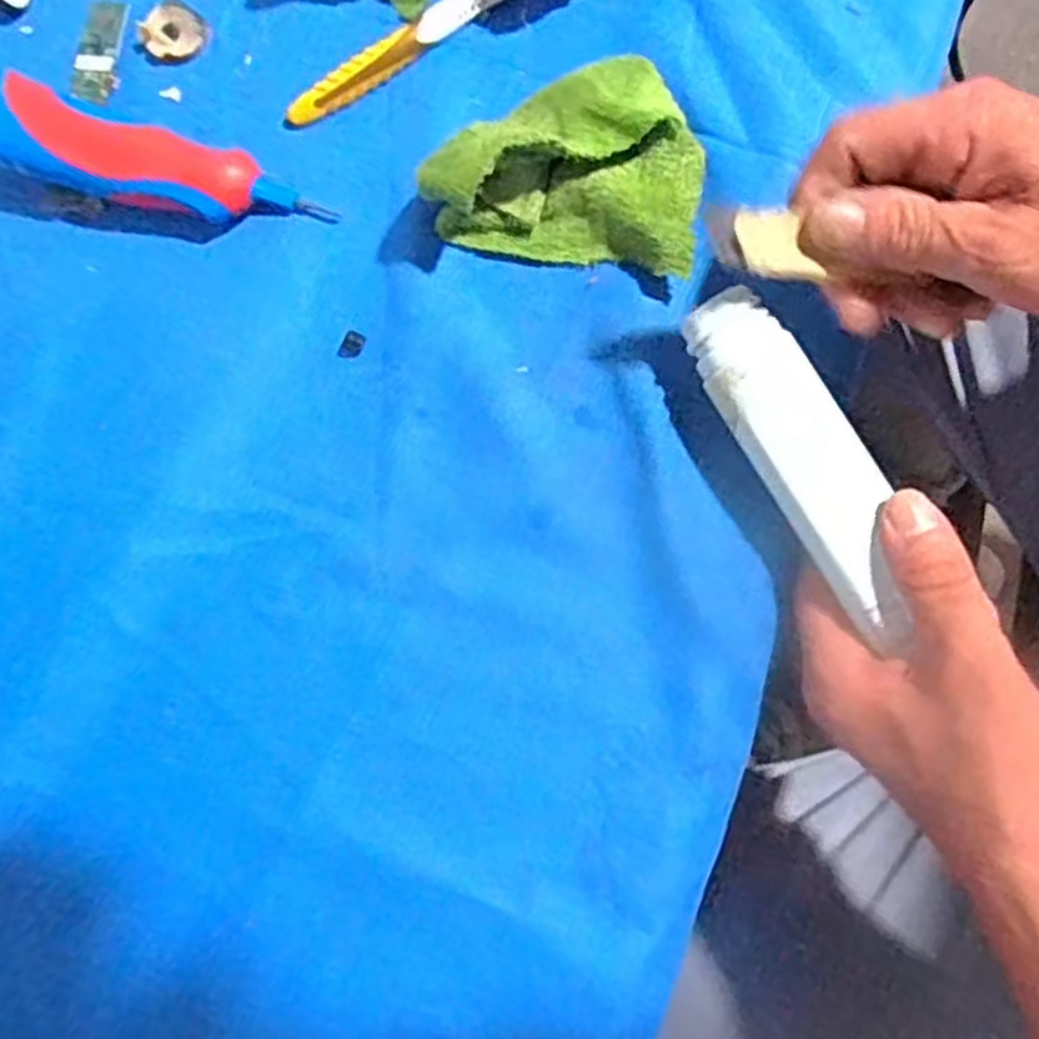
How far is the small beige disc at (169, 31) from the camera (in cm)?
38.8
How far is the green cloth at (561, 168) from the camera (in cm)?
34.4
